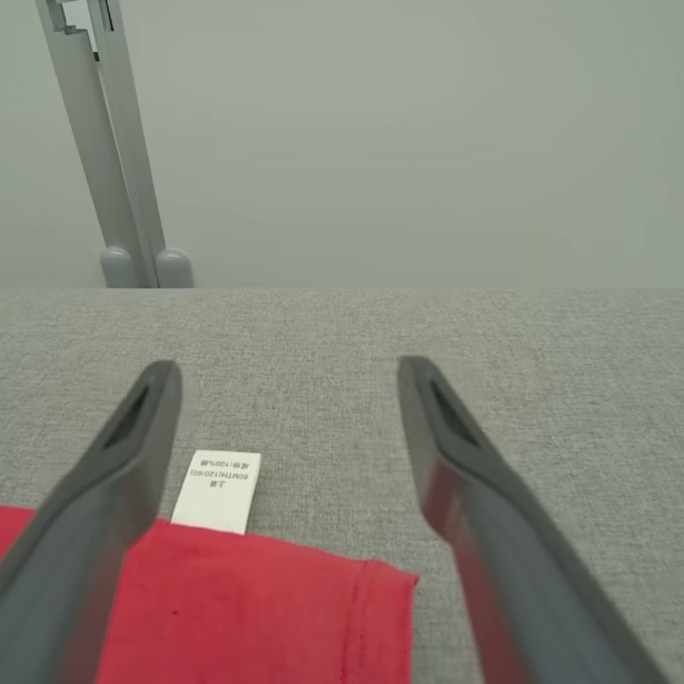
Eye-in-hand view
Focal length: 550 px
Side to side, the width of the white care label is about 2.6 cm.
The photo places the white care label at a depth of 20.1 cm.
